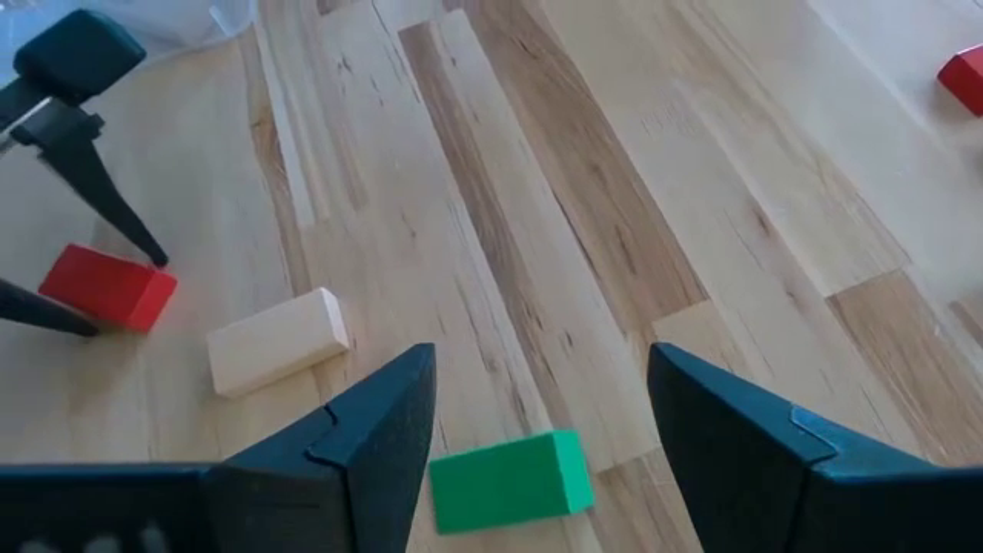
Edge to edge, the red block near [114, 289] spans 0.032 m.
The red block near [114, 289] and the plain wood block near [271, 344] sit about 0.095 m from each other.
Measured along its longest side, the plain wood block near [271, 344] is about 0.063 m.
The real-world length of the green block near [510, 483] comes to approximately 0.064 m.
